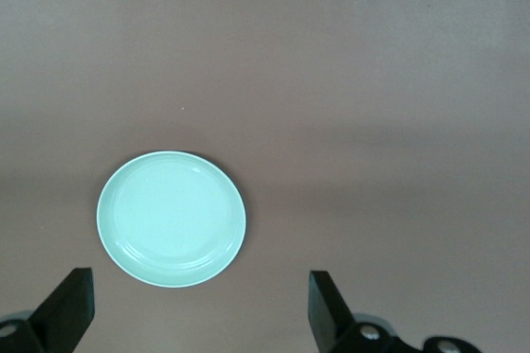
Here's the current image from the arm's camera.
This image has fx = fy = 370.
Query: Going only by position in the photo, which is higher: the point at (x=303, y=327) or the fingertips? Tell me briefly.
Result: In the photo, the fingertips appear higher than the point at (x=303, y=327).
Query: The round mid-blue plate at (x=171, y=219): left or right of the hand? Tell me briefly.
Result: Easy: left.
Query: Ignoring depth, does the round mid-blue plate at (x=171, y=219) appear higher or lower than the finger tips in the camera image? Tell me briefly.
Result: In the camera image, the round mid-blue plate at (x=171, y=219) appears higher than the finger tips.
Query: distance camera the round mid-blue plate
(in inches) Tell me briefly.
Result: Looks like 20.0 in.
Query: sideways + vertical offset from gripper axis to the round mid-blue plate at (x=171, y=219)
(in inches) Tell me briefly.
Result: It's 2.6 in left and 3.2 in down.
